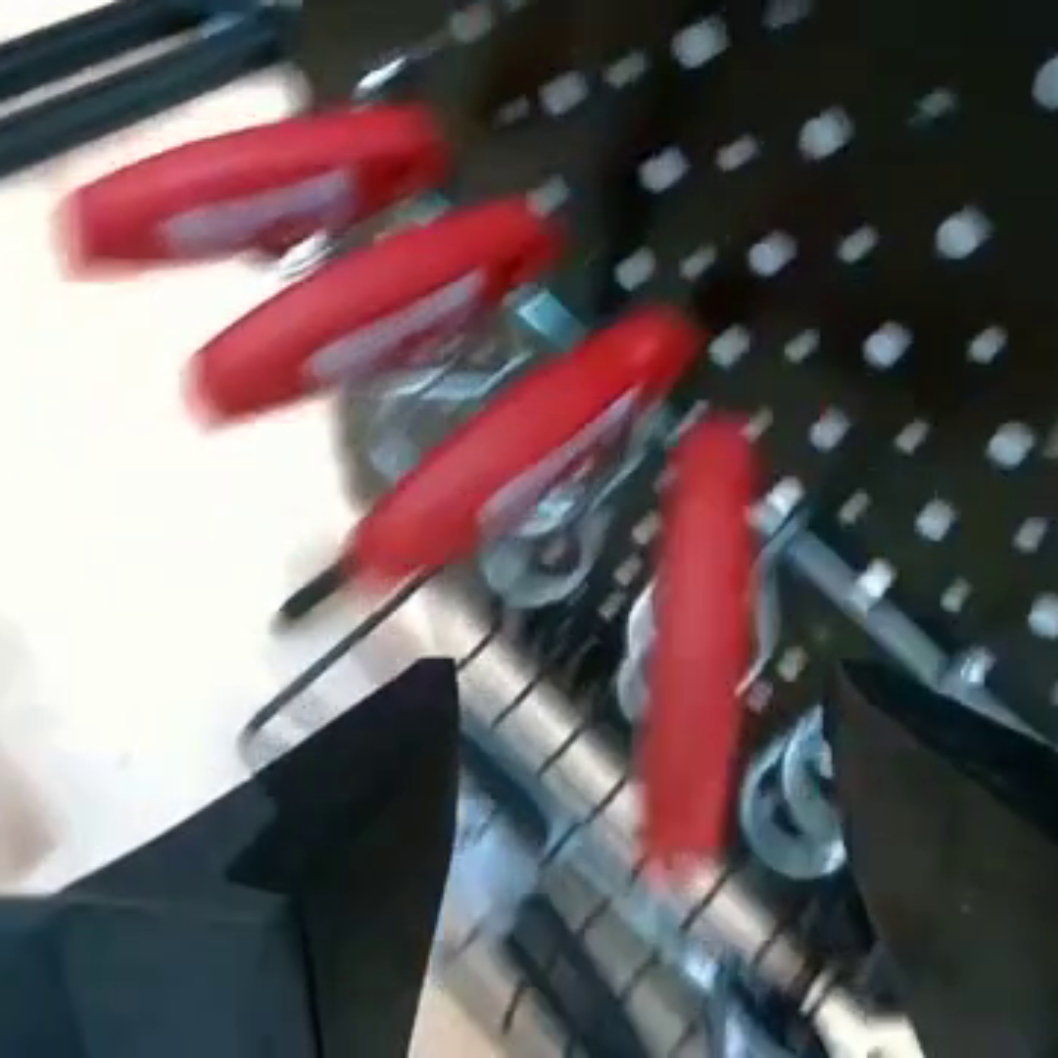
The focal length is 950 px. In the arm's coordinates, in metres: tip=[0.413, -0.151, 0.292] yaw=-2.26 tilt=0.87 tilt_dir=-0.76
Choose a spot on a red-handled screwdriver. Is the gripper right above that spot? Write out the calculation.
Red-handled screwdriver: at (553, 424)
Going straight down, the gripper lands at: (518, 936)
Error right in the picture ≈ -0.009 m, after correcting for the viewing angle (in raw pixels, the point is right of the landing spot)
Error up in the picture ≈ 0.056 m
Picture right, in the arm's axes = (cos(yaw), sin(yaw)) = (cos(-2.26), sin(-2.26)) = (-0.636, -0.772)
Picture up, in the arm's axes = (-sin(yaw), cos(yaw)) = (0.772, -0.636)
Move = error right * picture right + error up * picture up = -0.009 * (-0.636, -0.772) + 0.056 * (0.772, -0.636) = (0.049, -0.029) m
Goal = tip + move = (0.413, -0.151) + (0.049, -0.029) = (0.462, -0.180) m
Distance to move = sqrt(0.049^2 + (-0.029)^2) = 0.057 m
Lined up (within 0.02 m)? 0.057 >= 0.02, so no
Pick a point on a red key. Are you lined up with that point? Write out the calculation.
Red key: at (703, 562)
Going straight down, the gripper lands at: (518, 936)
Error right in the picture ≈ 0.016 m
Error up in the picture ≈ 0.033 m
Picture right, in the arm's axes = (cos(yaw), sin(yaw)) = (cos(-2.26), sin(-2.26)) = (-0.636, -0.772)
Picture up, in the arm's axes = (-sin(yaw), cos(yaw)) = (0.772, -0.636)
Move = error right * picture right + error up * picture up = 0.016 * (-0.636, -0.772) + 0.033 * (0.772, -0.636) = (0.015, -0.033) m
Goal = tip + move = (0.413, -0.151) + (0.015, -0.033) = (0.428, -0.184) m
Distance to move = sqrt(0.015^2 + (-0.033)^2) = 0.036 m
Lined up (within 0.02 m)? 0.036 >= 0.02, so no
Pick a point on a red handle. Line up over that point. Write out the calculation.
Red handle: at (392, 304)
Going straight down, the gripper lands at: (518, 936)
Error right in the picture ≈ -0.038 m
Error up in the picture ≈ 0.083 m
Picture right, in the arm's axes = (cos(yaw), sin(yaw)) = (cos(-2.26), sin(-2.26)) = (-0.636, -0.772)
Picture up, in the arm's axes = (-sin(yaw), cos(yaw)) = (0.772, -0.636)
Move = error right * picture right + error up * picture up = -0.038 * (-0.636, -0.772) + 0.083 * (0.772, -0.636) = (0.088, -0.023) m
Goal = tip + move = (0.413, -0.151) + (0.088, -0.023) = (0.501, -0.174) m
Distance to move = sqrt(0.088^2 + (-0.023)^2) = 0.091 m
Lined up before moving (within 0.02 m)? 0.091 >= 0.02, so no
